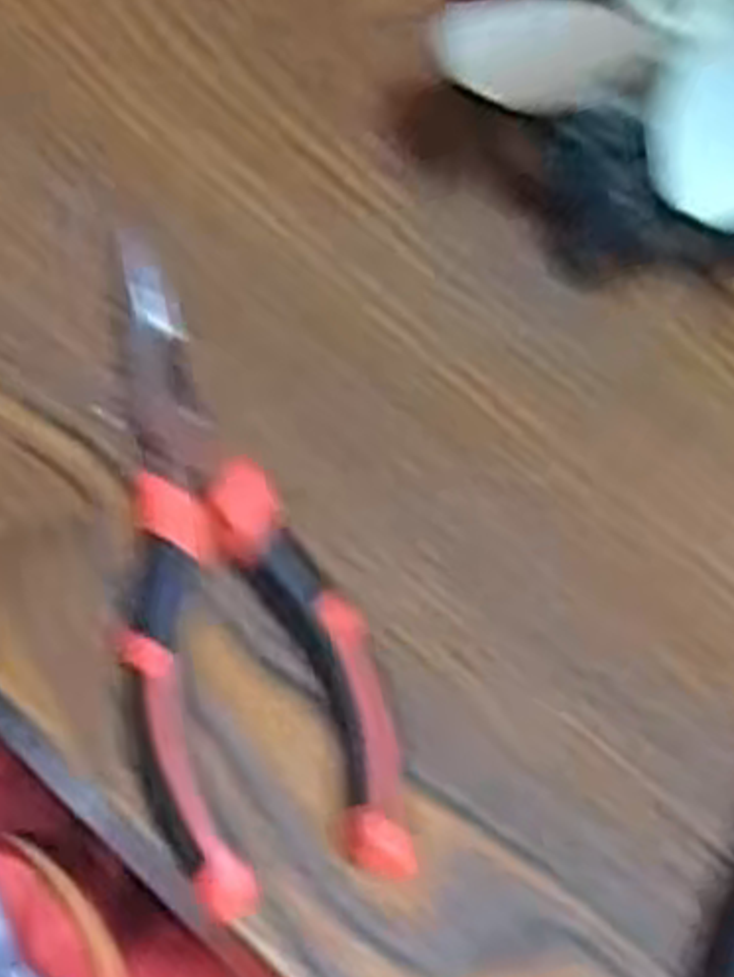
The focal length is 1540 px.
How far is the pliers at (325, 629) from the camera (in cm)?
34.4
